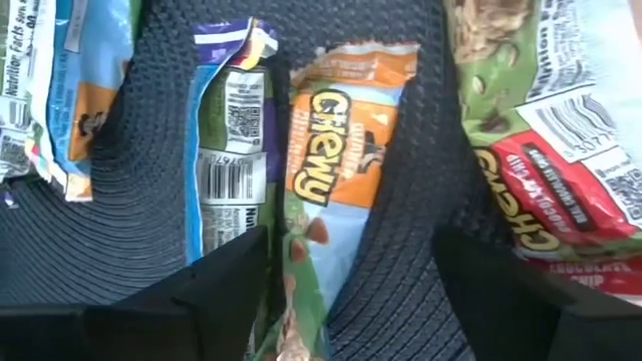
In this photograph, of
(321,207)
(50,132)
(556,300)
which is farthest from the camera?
(50,132)

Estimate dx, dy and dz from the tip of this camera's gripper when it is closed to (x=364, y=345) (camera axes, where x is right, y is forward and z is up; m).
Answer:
(0.006, 0.016, -0.044)

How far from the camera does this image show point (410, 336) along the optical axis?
119 mm

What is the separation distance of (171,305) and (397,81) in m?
0.08

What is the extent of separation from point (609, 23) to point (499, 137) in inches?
1.23

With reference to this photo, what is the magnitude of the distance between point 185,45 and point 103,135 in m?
0.06

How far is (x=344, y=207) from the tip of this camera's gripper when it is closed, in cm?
2.0

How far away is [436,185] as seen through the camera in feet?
0.35

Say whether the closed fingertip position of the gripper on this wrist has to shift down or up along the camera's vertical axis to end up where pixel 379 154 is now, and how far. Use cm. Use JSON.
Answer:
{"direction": "up", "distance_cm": 2.7}

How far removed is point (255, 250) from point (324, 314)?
3.1 centimetres

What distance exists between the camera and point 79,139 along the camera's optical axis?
0.411 ft

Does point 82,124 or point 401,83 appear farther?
point 82,124

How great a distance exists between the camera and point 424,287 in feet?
0.37

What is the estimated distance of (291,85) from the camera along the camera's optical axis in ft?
0.34

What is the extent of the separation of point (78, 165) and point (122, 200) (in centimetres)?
2.7

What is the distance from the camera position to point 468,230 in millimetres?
105

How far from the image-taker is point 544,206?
0.252 feet

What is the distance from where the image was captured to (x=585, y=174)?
7.3 cm

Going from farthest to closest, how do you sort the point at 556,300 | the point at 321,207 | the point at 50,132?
1. the point at 50,132
2. the point at 321,207
3. the point at 556,300

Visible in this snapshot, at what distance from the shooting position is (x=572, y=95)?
0.239 feet

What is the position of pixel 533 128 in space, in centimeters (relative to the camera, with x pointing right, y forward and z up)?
(5.0, 7.6, 1.3)

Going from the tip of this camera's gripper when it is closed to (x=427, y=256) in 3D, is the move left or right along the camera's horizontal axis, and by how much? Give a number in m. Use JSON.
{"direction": "right", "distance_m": 0.026}

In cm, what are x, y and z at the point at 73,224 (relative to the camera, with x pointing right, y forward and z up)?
(-12.6, 16.3, -2.0)

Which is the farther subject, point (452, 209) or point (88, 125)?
point (88, 125)

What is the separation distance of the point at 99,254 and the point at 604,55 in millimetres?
206

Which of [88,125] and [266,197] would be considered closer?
[266,197]

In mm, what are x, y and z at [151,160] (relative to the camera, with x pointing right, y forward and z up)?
(-74, 140, 10)
